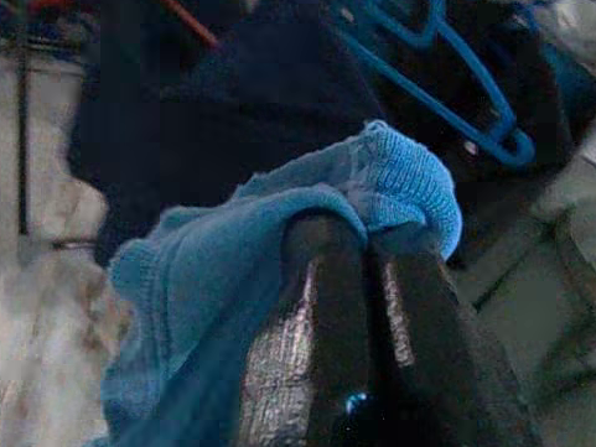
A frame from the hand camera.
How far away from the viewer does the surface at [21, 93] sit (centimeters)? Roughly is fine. 80 cm
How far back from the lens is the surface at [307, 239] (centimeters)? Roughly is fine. 8 cm
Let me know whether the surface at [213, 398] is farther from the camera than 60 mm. yes
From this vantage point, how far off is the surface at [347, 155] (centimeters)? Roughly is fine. 11 cm
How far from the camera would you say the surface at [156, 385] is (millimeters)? 126 mm
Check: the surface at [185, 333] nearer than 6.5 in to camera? yes
